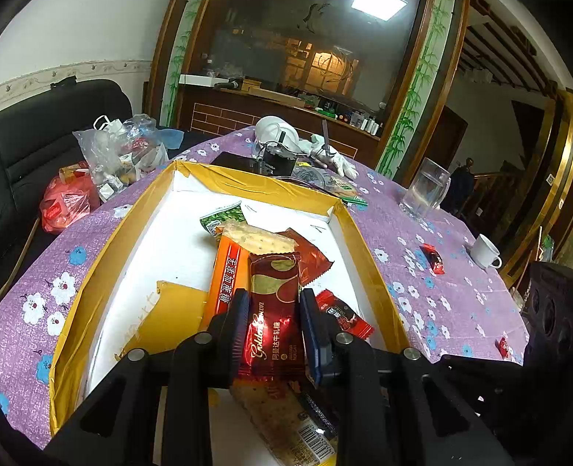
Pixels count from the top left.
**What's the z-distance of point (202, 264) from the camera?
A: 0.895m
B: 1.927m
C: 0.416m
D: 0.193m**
D

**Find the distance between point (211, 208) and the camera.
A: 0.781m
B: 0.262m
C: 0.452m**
B

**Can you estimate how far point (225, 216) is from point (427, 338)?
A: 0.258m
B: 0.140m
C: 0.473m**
A

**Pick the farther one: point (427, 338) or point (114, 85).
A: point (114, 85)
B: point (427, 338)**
A

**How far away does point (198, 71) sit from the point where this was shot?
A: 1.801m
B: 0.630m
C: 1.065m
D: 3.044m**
C

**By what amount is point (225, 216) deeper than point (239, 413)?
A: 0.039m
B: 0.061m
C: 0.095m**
C

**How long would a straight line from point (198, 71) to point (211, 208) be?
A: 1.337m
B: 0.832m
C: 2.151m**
A

